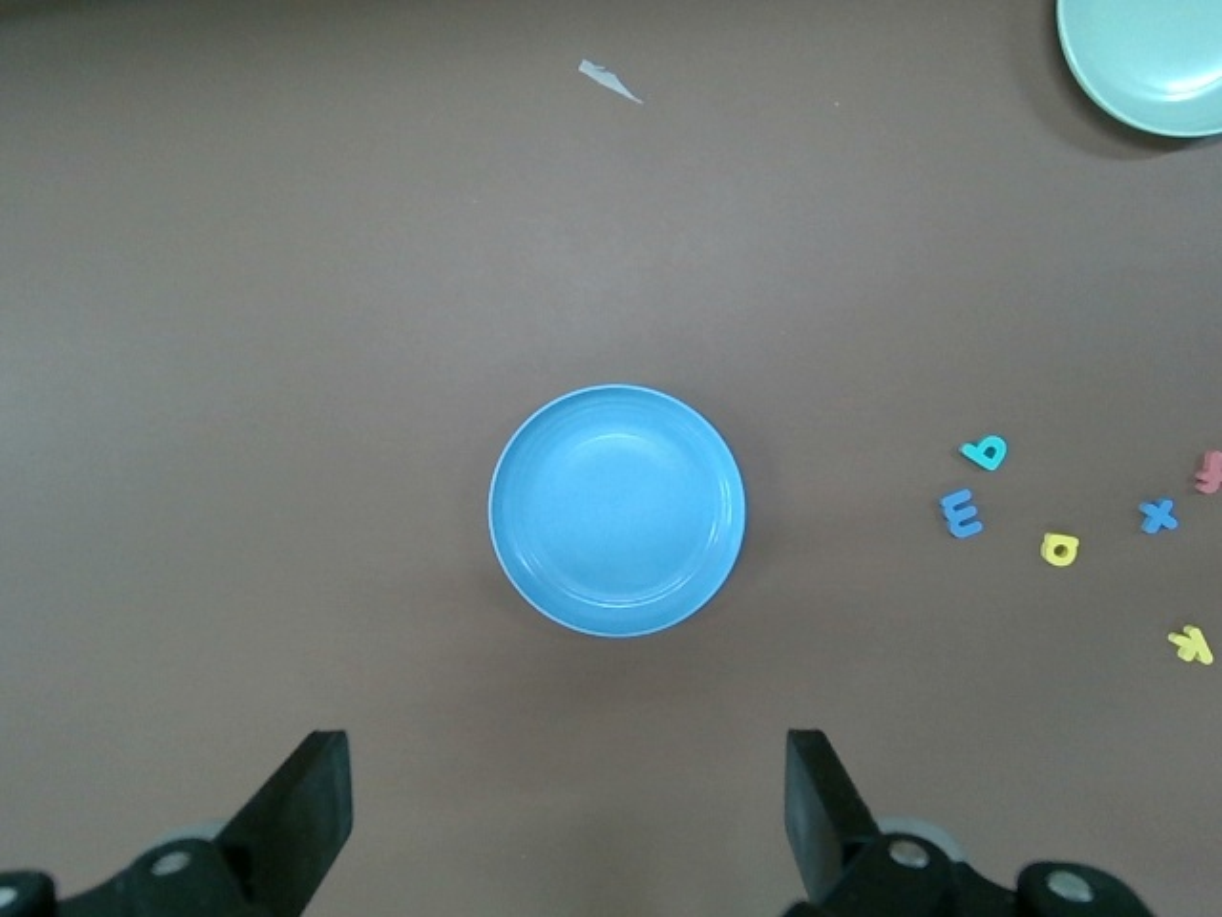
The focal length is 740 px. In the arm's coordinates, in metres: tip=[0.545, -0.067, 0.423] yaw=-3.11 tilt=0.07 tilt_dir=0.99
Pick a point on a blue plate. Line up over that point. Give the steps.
Blue plate: pixel (617, 501)
Where the gripper would land: (625, 468)
Error right in the picture ≈ -0.007 m
Error up in the picture ≈ -0.026 m
Picture right, in the arm's axes = (cos(yaw), sin(yaw)) = (cos(-3.11), sin(-3.11)) = (-1.000, -0.032)
Picture up, in the arm's axes = (-sin(yaw), cos(yaw)) = (0.032, -1.000)
Move = error right * picture right + error up * picture up = -0.007 * (-1.000, -0.032) + (-0.026) * (0.032, -1.000) = (0.006, 0.026) m
Goal = tip + move = (0.545, -0.067) + (0.006, 0.026) = (0.551, -0.041) m
Distance to move = sqrt(0.006^2 + 0.026^2) = 0.027 m
Lined up already (within 0.02 m)? 0.027 >= 0.02, so no
